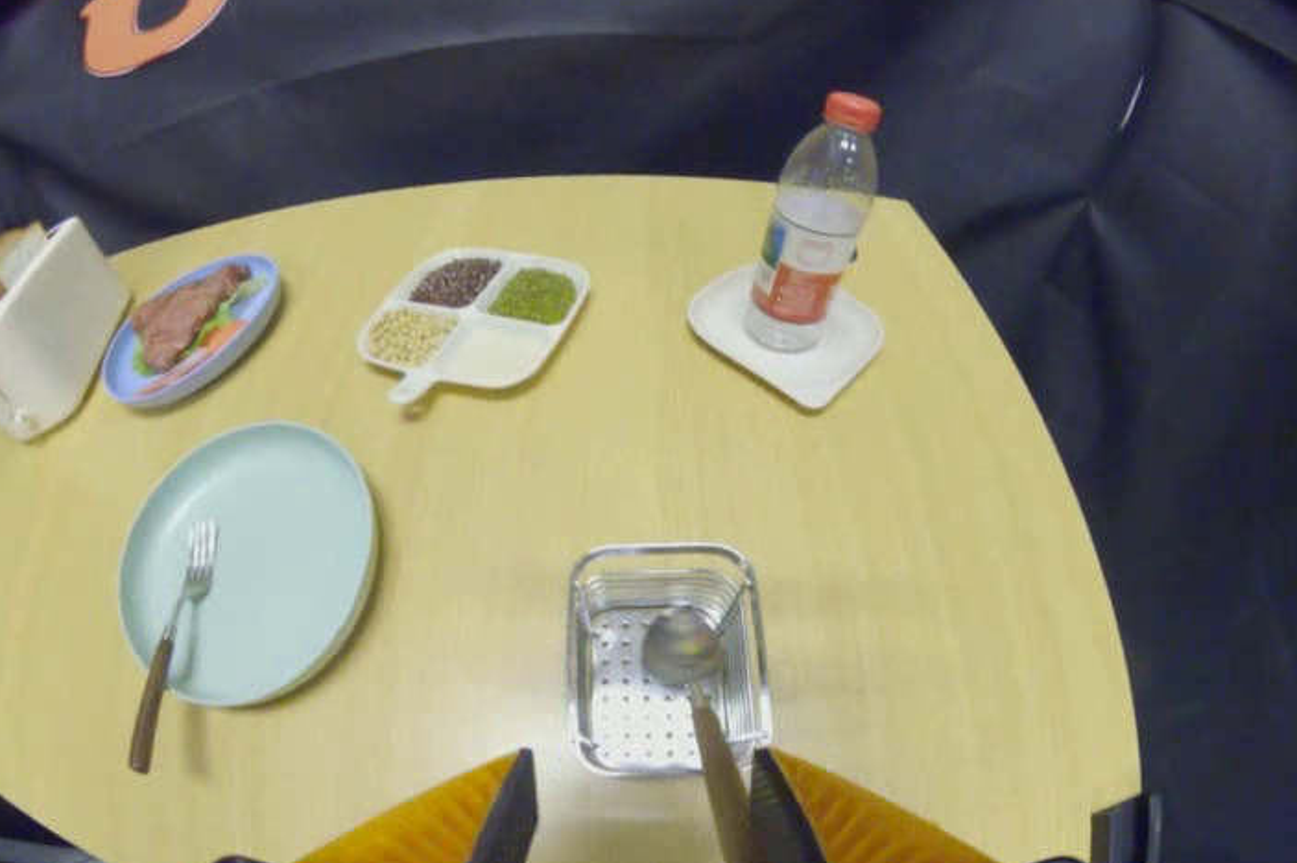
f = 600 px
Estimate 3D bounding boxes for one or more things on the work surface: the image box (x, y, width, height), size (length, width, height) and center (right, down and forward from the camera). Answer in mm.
- white divided tray: [354, 247, 236, 159]; [159, 156, 24]; [-136, -91, 438] mm

